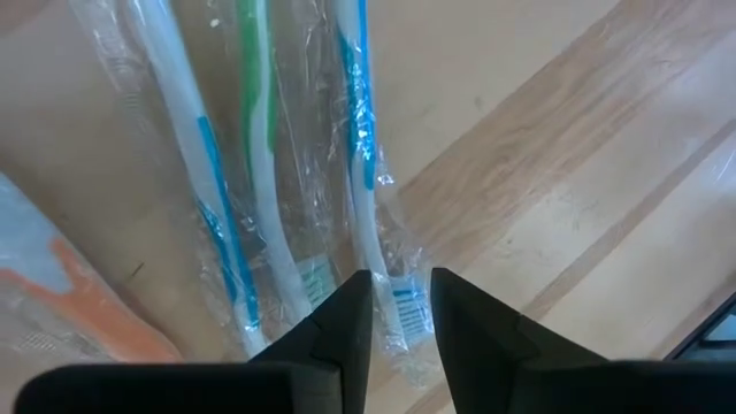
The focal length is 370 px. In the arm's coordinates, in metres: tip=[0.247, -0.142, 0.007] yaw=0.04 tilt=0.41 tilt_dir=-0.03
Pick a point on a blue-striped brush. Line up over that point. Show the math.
Blue-striped brush: at (359, 137)
Going straight down, the gripper lands at: (381, 252)
Gap right in the picture ~ -0.007 m
Gap up in the picture ~ 0.039 m
Picture right, in the arm's axes = (cos(yaw), sin(yaw)) = (cos(0.04), sin(0.04)) = (0.999, 0.040)
Picture up, in the arm's axes = (-sin(yaw), cos(yaw)) = (-0.040, 0.999)
Move = gap right * picture right + gap up * picture up = -0.007 * (0.999, 0.040) + 0.039 * (-0.040, 0.999) = (-0.009, 0.039) m
Goal = tip + move = (0.247, -0.142) + (-0.009, 0.039) = (0.238, -0.103) m
Length of the move = sqrt((-0.009)**2 + 0.039**2) = 0.040 m
Lined up to begin with (within 0.02 m)? 0.040 >= 0.02, so no
